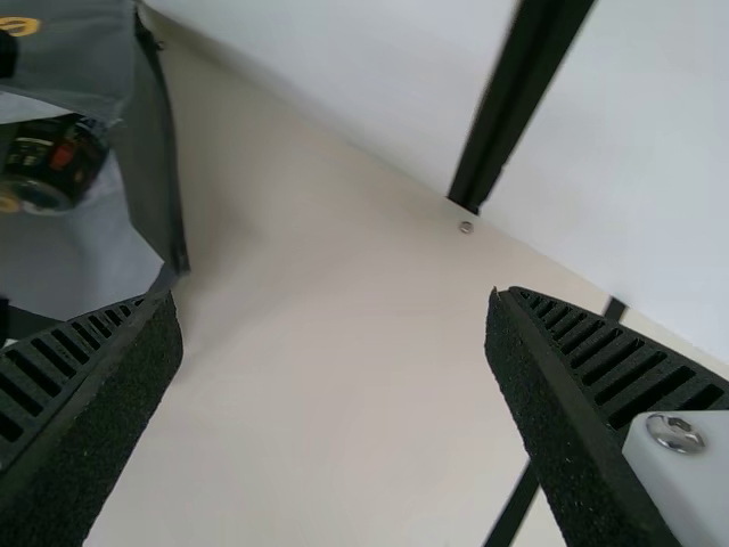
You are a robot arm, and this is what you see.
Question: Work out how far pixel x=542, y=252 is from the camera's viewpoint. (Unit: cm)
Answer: ~46 cm

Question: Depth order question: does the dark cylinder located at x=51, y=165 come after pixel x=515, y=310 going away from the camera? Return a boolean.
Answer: true

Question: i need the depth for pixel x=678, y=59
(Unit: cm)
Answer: ~24 cm

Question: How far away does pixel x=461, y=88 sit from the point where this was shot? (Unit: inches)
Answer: ~14 in

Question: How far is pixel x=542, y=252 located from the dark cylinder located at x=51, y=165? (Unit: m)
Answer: ~0.49 m

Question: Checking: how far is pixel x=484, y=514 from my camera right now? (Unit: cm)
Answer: ~38 cm

